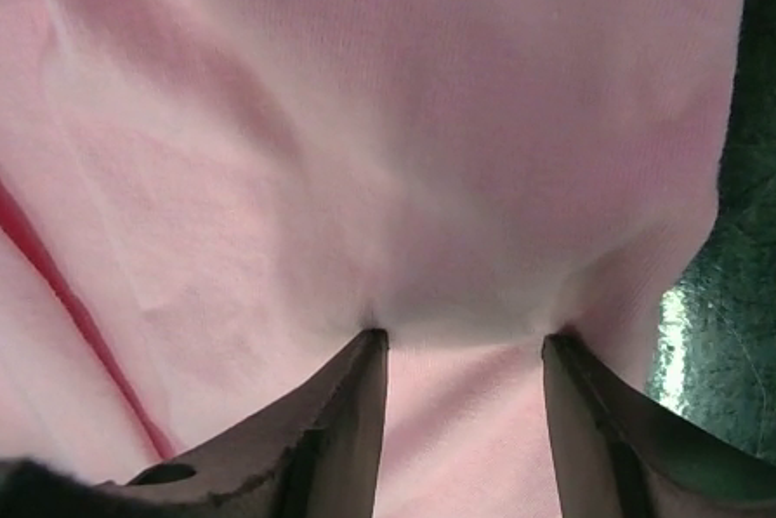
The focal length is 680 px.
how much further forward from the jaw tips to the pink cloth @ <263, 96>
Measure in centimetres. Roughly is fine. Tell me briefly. About 2 cm.
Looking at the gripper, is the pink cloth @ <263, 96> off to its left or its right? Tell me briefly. Looks like left.
